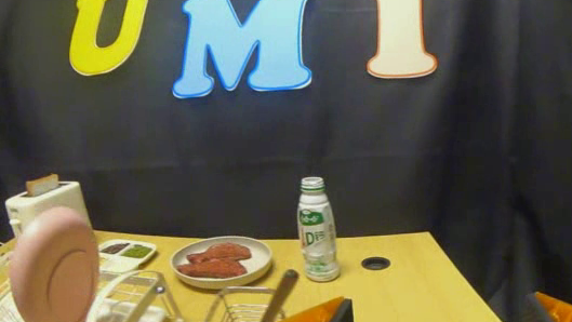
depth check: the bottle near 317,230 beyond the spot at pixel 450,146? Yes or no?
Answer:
no
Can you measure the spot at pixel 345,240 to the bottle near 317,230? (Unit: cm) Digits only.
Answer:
23.9
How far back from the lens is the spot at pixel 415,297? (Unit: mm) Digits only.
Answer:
470
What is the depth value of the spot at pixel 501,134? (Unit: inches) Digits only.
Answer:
29.3
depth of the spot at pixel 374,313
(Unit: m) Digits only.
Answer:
0.445
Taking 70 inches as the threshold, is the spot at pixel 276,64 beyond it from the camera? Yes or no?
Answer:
no
